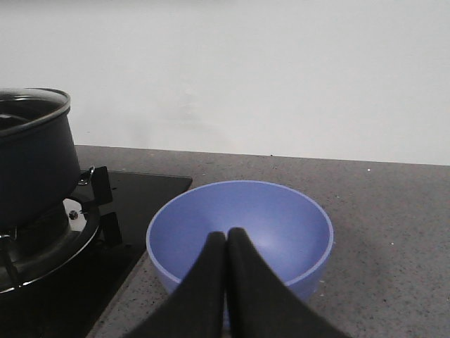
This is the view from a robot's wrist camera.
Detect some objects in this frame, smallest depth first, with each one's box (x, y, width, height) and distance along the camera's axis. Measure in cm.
- black cooking pot: [0, 89, 80, 144]; 31.3 cm
- blue bowl: [147, 180, 186, 121]; 32.7 cm
- black gas stove: [0, 167, 192, 171]; 34.6 cm

